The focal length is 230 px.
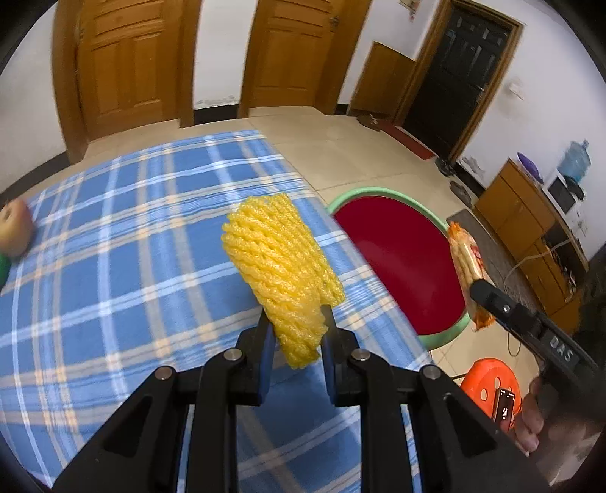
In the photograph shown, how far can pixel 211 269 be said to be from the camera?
18.7 centimetres

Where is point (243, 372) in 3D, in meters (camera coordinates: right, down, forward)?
(-0.020, 0.042, 0.071)

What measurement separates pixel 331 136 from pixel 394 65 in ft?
4.117

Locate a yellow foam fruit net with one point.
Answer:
(280, 261)

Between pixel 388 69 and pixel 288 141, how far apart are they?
1493 mm

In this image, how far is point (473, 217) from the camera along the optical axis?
1.473m

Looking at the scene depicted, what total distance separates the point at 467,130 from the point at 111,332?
268.0cm

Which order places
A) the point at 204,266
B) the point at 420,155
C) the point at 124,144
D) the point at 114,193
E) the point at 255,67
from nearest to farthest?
the point at 204,266 < the point at 114,193 < the point at 124,144 < the point at 255,67 < the point at 420,155

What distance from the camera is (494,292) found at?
127mm

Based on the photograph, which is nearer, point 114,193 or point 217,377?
point 217,377

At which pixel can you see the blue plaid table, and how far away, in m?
(113,265), 0.162 m

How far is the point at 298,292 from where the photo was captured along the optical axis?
0.103m

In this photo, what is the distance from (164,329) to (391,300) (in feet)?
0.655

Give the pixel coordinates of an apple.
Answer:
[13,227]

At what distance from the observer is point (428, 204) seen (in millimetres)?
1393

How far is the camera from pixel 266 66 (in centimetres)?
144.8

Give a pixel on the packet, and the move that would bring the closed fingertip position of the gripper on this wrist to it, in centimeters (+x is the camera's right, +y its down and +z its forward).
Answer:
(467, 269), offset (13.6, -2.0, 2.3)

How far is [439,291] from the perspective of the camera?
33.2cm

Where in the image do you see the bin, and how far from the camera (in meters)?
(443, 334), 0.207 meters

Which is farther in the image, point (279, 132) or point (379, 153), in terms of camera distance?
point (379, 153)

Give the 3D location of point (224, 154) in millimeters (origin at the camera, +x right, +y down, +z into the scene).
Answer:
(-104, -133, 291)

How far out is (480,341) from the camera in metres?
0.826
